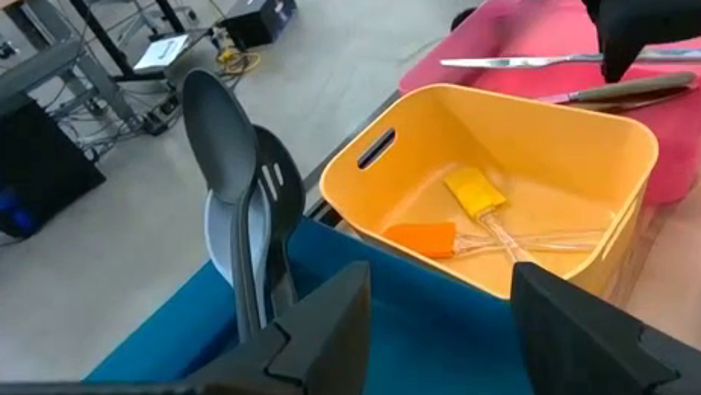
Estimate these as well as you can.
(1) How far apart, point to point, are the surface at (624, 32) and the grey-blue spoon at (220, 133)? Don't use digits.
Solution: twenty-eight centimetres
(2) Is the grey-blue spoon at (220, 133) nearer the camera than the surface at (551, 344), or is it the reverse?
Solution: the surface at (551, 344)
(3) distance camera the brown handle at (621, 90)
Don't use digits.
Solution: forty-two centimetres
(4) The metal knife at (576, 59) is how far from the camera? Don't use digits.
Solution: forty-five centimetres
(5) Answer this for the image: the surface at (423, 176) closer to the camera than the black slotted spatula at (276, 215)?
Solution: no
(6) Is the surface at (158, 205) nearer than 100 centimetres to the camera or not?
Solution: no
